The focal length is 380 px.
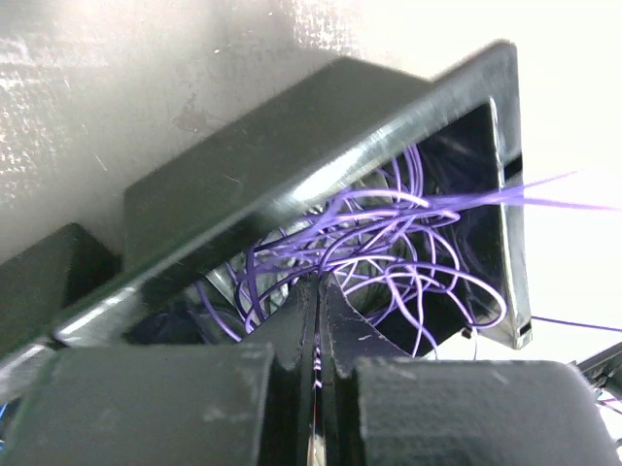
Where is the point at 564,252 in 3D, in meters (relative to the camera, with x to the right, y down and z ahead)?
(0.202, 0.016, 0.306)

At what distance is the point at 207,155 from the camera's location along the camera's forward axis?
0.131 metres

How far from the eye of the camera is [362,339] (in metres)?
0.083

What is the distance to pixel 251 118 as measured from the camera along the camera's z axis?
141 millimetres

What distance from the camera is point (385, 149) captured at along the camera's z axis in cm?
8.8

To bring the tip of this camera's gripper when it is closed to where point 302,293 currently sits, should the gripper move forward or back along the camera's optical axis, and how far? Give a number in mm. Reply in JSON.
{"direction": "back", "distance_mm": 32}

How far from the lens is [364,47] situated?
0.155 meters

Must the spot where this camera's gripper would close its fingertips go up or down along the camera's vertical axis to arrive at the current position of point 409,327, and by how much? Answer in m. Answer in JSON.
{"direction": "down", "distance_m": 0.033}

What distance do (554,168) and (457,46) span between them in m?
0.125

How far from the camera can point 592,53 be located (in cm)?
20.8

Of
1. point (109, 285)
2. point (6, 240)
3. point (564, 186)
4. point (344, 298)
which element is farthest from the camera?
point (564, 186)

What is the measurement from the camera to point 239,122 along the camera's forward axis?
0.473 feet

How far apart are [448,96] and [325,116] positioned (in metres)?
0.038

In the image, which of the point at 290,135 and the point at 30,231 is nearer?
the point at 290,135

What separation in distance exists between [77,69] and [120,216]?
0.177 feet

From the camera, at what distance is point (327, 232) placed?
16.3 centimetres

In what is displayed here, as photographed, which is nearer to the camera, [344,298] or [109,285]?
[109,285]

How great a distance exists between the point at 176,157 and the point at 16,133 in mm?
50

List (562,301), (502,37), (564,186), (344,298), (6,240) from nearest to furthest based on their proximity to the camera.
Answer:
(344,298) < (6,240) < (502,37) < (564,186) < (562,301)

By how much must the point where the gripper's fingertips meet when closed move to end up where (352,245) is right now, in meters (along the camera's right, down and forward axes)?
(0.015, -0.014, 0.021)

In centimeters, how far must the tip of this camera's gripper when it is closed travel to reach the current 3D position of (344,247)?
2.6

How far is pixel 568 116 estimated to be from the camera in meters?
0.226

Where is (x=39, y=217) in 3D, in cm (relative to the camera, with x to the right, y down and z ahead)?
(-10.2, -0.6, 13.8)

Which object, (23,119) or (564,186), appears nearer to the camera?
(23,119)

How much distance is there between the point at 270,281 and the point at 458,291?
91 millimetres

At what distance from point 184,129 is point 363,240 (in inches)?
3.45

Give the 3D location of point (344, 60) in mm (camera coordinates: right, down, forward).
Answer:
(11, -67, 146)
